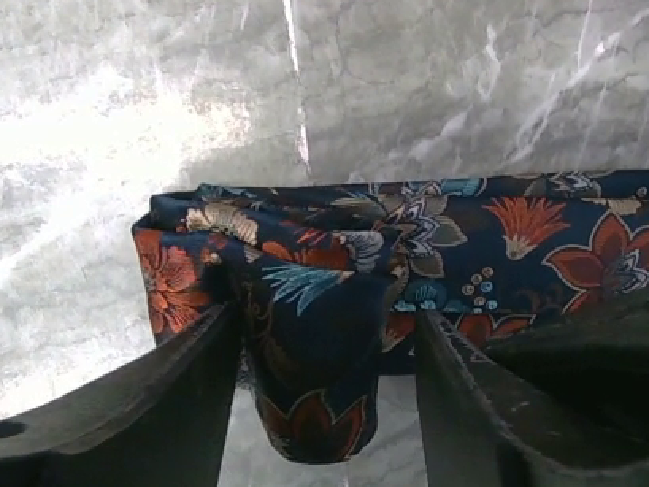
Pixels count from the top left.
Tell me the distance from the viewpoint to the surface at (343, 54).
0.166 meters
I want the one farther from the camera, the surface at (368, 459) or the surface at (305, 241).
The surface at (368, 459)
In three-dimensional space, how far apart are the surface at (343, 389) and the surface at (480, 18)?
0.105 meters
